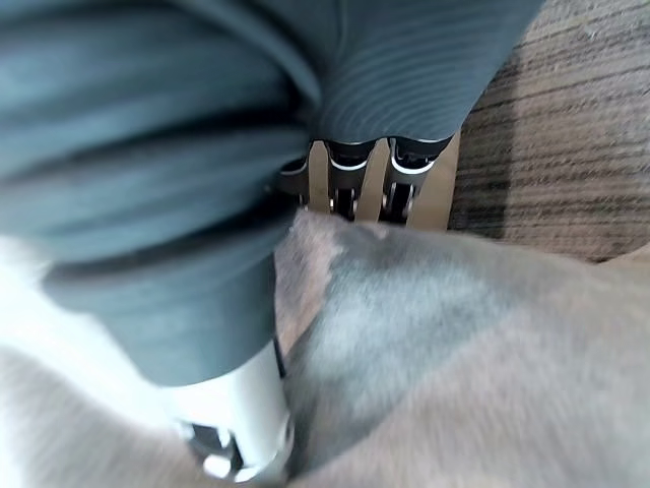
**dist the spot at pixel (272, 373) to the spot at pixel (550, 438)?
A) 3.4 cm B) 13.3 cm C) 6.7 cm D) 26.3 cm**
C) 6.7 cm

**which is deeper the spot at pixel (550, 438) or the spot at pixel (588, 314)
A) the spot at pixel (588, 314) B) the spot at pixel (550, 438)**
A) the spot at pixel (588, 314)

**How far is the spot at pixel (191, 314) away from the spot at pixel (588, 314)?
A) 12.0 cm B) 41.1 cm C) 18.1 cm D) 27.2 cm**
A) 12.0 cm

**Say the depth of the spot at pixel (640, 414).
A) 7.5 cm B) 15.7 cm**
A) 7.5 cm

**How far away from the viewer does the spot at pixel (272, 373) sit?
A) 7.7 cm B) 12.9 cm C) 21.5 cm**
A) 7.7 cm

